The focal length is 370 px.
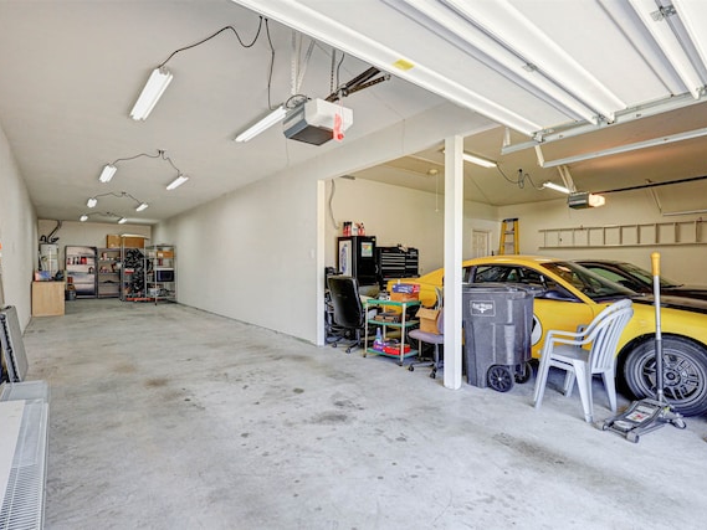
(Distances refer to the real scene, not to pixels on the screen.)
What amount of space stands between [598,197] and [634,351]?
3.94m

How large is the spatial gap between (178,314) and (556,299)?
8.30m

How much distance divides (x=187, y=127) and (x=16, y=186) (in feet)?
12.1

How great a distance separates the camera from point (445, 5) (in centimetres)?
164

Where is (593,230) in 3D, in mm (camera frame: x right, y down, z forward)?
(5315, -772, 8434)

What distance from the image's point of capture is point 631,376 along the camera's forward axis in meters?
3.33

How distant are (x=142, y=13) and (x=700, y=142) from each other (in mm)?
6329

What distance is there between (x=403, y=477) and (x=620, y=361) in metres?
2.51

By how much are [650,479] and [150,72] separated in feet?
15.1

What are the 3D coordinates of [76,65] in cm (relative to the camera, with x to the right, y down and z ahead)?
(-232, -167, 307)

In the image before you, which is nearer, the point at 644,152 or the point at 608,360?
the point at 608,360

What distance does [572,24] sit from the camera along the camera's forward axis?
5.87 ft

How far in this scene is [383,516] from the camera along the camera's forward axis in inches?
70.9

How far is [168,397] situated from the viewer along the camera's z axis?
339 centimetres

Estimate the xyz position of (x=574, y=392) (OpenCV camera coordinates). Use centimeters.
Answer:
(206, 120, 355)

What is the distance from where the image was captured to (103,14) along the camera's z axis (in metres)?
2.44

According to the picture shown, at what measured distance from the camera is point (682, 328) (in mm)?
3068

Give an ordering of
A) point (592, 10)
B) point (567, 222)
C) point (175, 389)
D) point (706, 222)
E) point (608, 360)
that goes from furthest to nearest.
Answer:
point (567, 222) > point (706, 222) > point (175, 389) > point (608, 360) > point (592, 10)

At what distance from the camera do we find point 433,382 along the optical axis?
383 cm

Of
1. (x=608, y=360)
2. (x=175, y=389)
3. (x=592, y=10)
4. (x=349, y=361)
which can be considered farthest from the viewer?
(x=349, y=361)

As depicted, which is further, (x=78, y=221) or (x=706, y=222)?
(x=78, y=221)

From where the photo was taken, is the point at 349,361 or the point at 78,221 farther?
the point at 78,221

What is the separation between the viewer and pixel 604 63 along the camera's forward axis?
2108 mm
